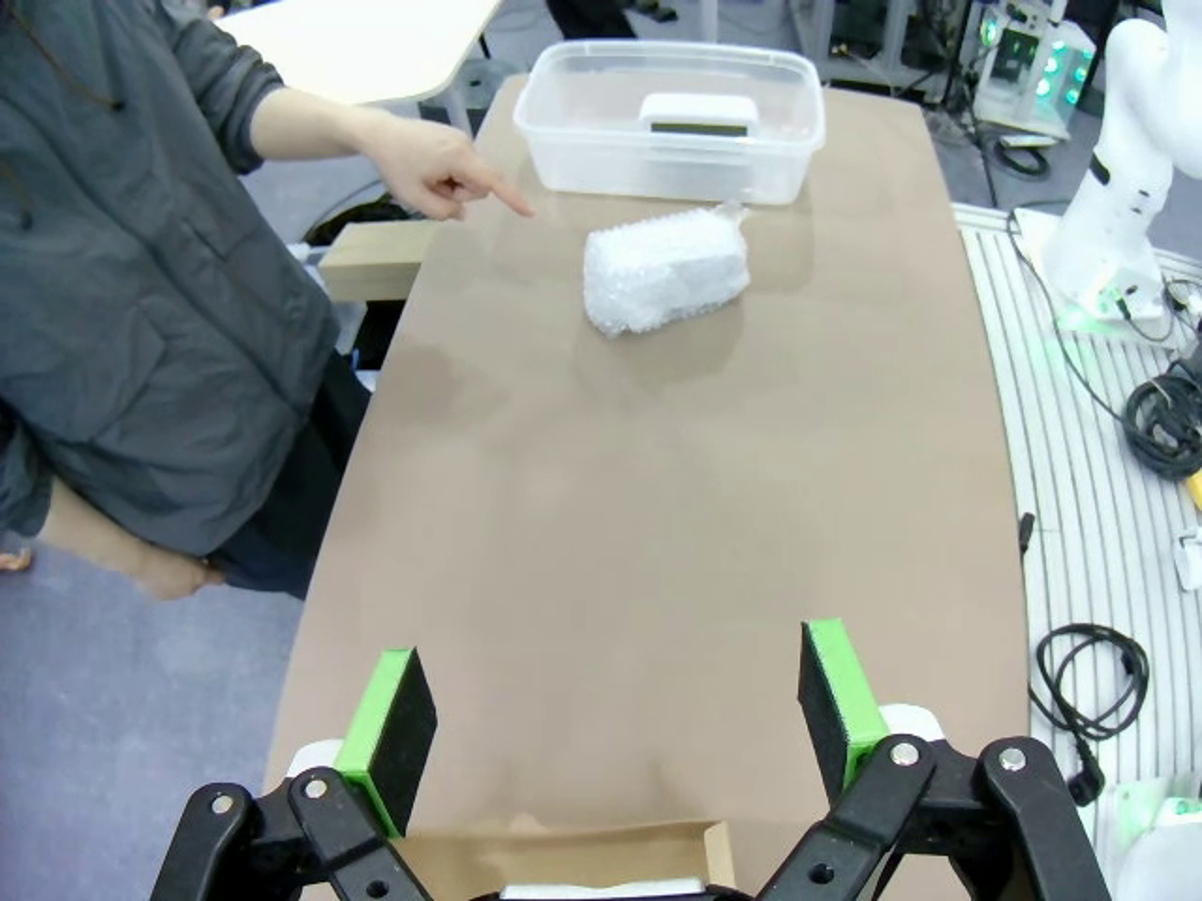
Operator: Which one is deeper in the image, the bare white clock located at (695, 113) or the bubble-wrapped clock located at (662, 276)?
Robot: the bare white clock
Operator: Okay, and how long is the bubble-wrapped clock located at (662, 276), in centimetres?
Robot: roughly 15.2 centimetres
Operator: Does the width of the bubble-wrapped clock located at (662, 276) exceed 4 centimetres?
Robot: yes
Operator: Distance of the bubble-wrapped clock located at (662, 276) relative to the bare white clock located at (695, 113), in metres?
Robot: roughly 0.263 metres
